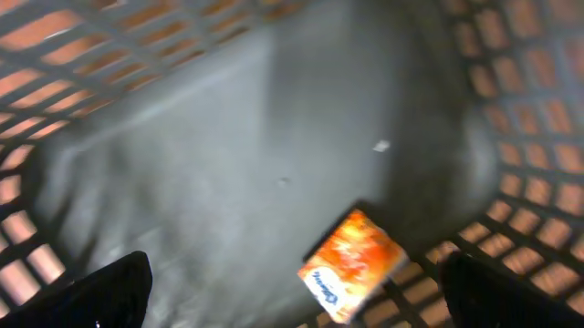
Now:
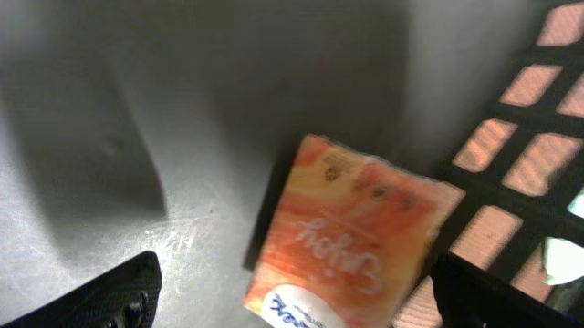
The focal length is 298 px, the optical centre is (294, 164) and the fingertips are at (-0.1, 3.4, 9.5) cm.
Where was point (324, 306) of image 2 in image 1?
[337, 279]
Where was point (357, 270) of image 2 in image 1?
[357, 268]
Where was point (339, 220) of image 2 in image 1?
[357, 246]
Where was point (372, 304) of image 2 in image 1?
[358, 284]
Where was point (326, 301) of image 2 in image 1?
[339, 277]
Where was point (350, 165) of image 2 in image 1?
[371, 227]
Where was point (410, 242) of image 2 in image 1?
[382, 265]
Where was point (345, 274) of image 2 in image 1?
[351, 268]
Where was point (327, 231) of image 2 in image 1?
[350, 249]
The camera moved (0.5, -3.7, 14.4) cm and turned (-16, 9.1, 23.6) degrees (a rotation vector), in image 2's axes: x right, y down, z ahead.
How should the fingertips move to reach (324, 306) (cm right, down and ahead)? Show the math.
In image 1: (337, 279)
Lens distortion: small
With the camera's turn undone = (337, 279) rotated by (16, -9.1, -23.6) degrees = (312, 176)
Disparity in y = 176 − 306 = -130 px
Pixels from centre = 176 − 164 = 12 px
Depth = (focal length × move down − pixels from centre × move ahead) ÷ disparity = (298 × (-3.7) − 12 × 14.4) ÷ (-130) = (-1102.6 − 172.8) ÷ (-130) = -1275.4 ÷ (-130) = 9.8 cm
Right of the camera = (x − centre x) × depth ÷ focal length = (324 − 294) × 9.8 ÷ 298 = 1.0 cm
Down from the camera = (y − centre y) × depth ÷ focal length = (306 − 164) × 9.8 ÷ 298 = 4.7 cm
From the fingertips = (right, down, depth) − fingertips = (1.0, 4.7, 9.8) − (-0.1, 3.4, 9.5) = (1.1, 1.3, 0.3) cm
Between the fingers? maybe
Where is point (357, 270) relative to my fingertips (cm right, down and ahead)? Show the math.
In image 1: (357, 268)
Lens distortion: small
With the camera's turn undone = (357, 268) rotated by (16, -9.1, -23.6) degrees = (325, 160)
Disparity in y = 160 − 270 = -110 px
Pixels from centre = 160 − 164 = -4 px
Depth = (focal length × move down − pixels from centre × move ahead) ÷ disparity = (298 × (-3.7) − (-4) × 14.4) ÷ (-110) = (-1102.6 − (-57.6)) ÷ (-110) = -1045 ÷ (-110) = 9.5 cm
Right of the camera = (x − centre x) × depth ÷ focal length = (357 − 294) × 9.5 ÷ 298 = 2.0 cm
Down from the camera = (y − centre y) × depth ÷ focal length = (270 − 164) × 9.5 ÷ 298 = 3.4 cm
From the fingertips = (right, down, depth) − fingertips = (2.0, 3.4, 9.5) − (-0.1, 3.4, 9.5) = (2.1, 0.0, 0.0) cm
Between the fingers? maybe
